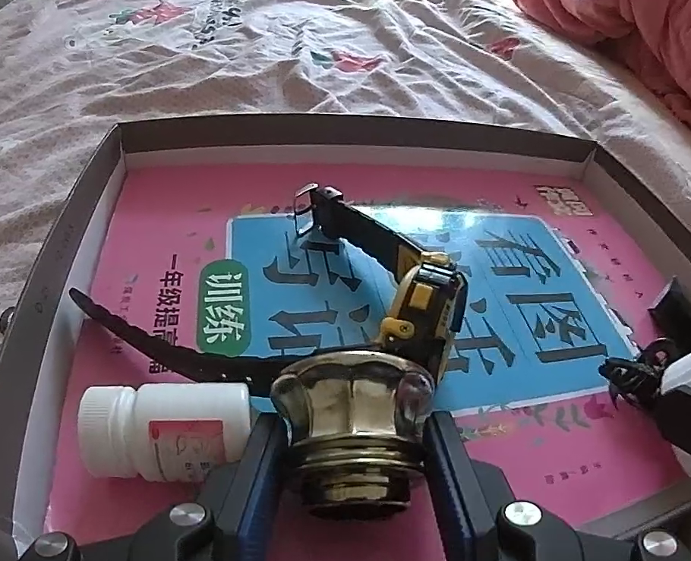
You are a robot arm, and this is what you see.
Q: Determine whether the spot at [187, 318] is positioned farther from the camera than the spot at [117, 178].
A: No.
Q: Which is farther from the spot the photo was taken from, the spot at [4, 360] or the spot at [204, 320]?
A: The spot at [204, 320].
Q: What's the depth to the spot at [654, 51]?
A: 23.7 inches.
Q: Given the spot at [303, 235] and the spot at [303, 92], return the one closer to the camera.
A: The spot at [303, 235].
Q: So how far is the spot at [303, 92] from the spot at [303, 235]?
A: 6.7 inches.
